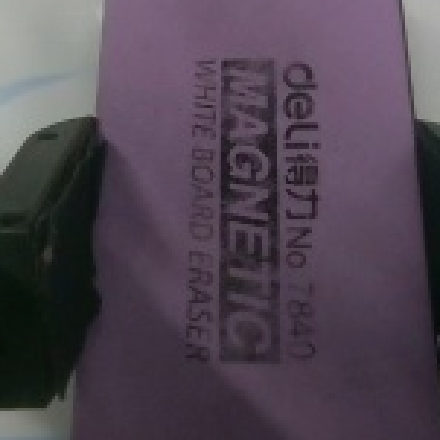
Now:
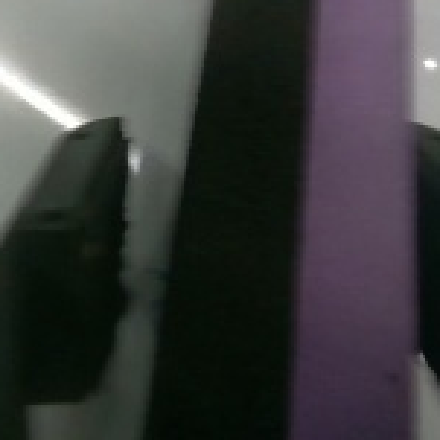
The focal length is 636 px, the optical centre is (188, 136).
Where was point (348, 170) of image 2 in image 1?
moved
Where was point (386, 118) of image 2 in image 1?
moved
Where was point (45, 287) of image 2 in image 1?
on the gripper
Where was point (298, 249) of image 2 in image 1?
moved
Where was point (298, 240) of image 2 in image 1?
moved
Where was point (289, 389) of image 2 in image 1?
moved
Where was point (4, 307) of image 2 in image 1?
on the gripper
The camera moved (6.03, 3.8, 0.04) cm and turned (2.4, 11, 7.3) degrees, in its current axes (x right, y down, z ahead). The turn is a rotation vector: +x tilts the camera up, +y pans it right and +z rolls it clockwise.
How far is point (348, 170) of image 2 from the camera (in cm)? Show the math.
Match in image 1: it moved, so can't triangulate
Estimated depth ≈ 8.3 cm
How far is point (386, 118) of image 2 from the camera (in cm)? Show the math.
Match in image 1: it moved, so can't triangulate
Estimated depth ≈ 8.7 cm
